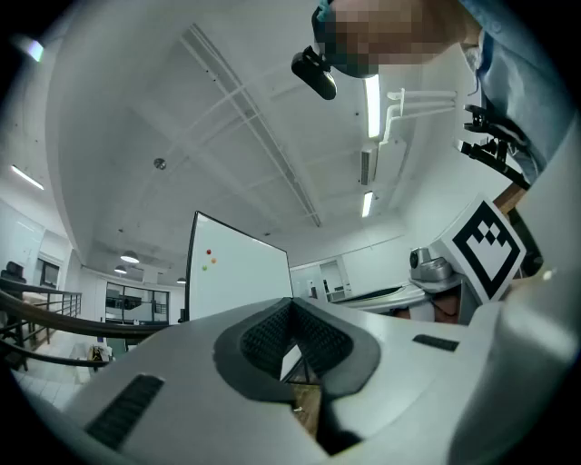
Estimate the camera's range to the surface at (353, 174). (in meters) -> approx. 3.043 meters
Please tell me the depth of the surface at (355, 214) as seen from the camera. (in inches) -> approx. 189.8 inches
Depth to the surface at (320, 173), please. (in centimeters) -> approx. 289.2 centimeters
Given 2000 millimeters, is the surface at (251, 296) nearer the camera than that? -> yes
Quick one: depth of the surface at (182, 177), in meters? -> approx. 2.253 meters
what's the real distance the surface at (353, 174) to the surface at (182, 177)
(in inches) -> approx. 150.8 inches
